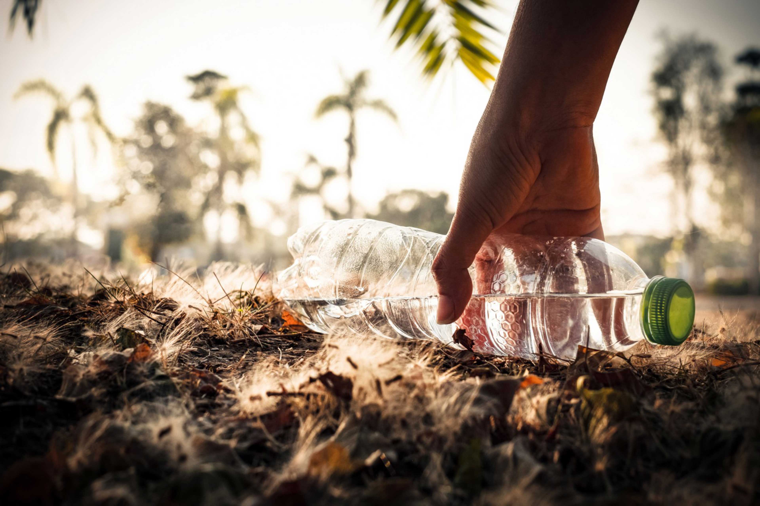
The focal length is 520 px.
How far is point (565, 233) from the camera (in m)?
0.30
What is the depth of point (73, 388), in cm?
16.2
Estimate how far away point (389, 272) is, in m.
0.35
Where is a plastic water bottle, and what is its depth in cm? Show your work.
Location: (499, 301)
Endpoints: (280, 274), (694, 310)
Apparent size = √((694 − 280)² + (310 − 274)²) = 416 px
Real size ≈ 22.9 cm
Distance from the camera = focal length × real size / apparent size = 520 × 22.9 / 416 = 28.6 cm
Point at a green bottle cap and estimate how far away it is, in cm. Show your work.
Location: (667, 311)
Endpoints: (666, 344), (668, 278)
Apparent size = √((668 − 666)² + (344 − 278)²) = 66 px
Real size ≈ 2.7 cm
Distance from the camera = focal length × real size / apparent size = 520 × 2.7 / 66 = 21.3 cm
